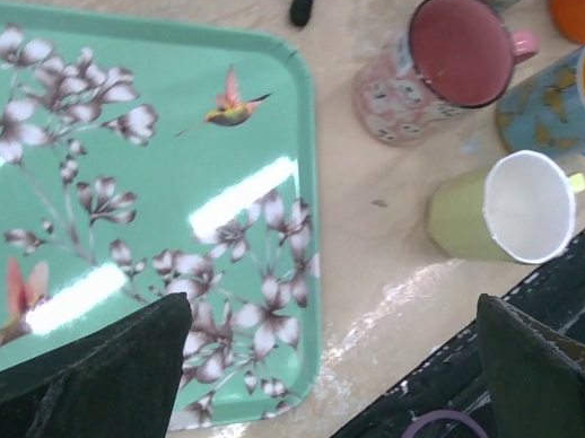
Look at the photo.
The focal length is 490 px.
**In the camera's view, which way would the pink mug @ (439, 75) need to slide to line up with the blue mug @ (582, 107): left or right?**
right

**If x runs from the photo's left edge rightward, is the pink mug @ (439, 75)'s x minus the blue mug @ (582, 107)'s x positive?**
no

